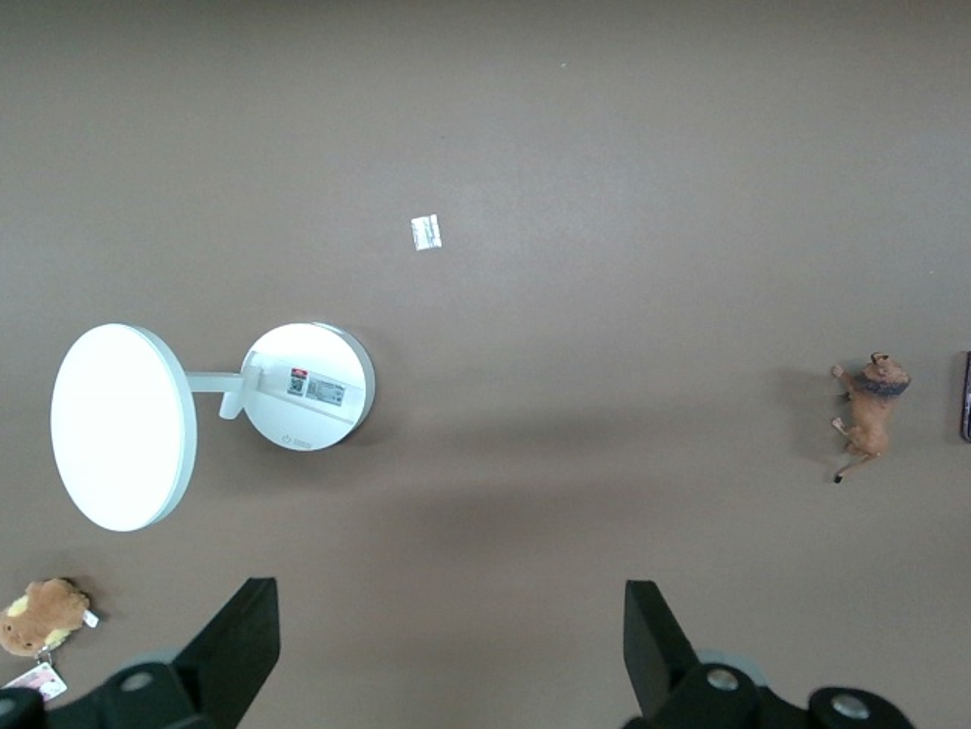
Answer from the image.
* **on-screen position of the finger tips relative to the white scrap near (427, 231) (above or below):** below
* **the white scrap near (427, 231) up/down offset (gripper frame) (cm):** up by 15.7
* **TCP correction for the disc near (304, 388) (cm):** left by 16.0, then up by 1.4
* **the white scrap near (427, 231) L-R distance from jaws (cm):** left by 4.9
